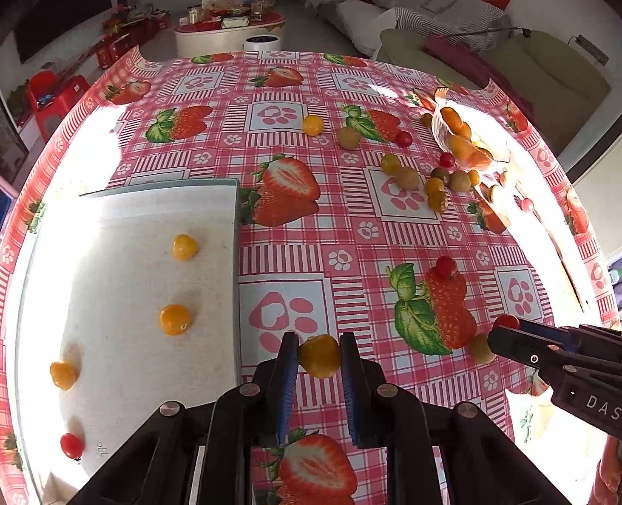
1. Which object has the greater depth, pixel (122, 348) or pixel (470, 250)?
Pixel (470, 250).
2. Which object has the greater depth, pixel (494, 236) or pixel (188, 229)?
Pixel (494, 236).
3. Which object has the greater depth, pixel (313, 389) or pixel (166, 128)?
Pixel (166, 128).
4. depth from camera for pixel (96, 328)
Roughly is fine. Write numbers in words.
Fifteen centimetres.
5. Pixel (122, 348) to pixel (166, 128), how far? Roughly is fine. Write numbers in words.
Twenty-five centimetres.
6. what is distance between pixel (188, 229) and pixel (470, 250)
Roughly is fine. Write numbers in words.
Twenty-seven centimetres.
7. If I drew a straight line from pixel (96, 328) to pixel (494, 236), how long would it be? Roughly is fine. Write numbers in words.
Forty centimetres.
